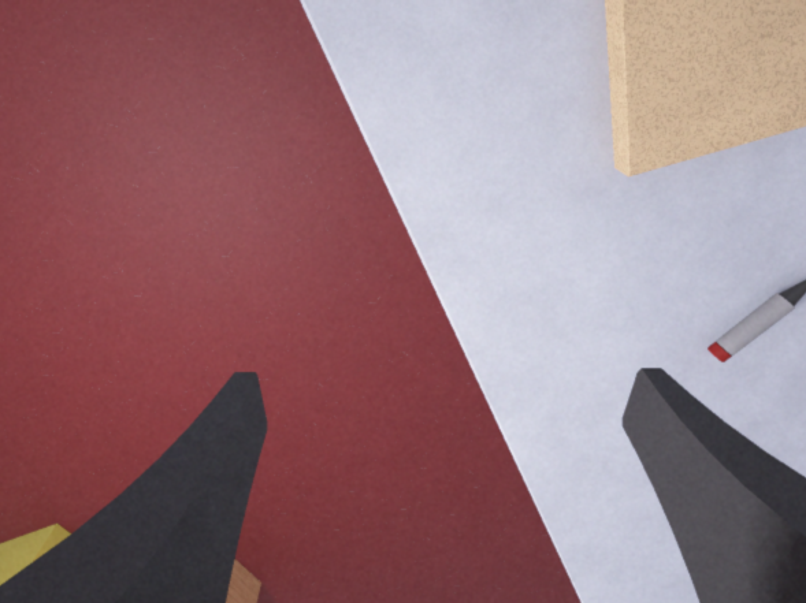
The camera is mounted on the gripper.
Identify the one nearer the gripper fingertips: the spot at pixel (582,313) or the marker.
the spot at pixel (582,313)

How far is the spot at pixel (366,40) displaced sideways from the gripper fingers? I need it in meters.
0.028 m to the left

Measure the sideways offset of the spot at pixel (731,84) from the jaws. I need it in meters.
0.176 m to the right

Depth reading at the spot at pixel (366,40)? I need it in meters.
about 0.278 m

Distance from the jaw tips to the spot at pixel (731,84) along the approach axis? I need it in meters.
about 0.213 m

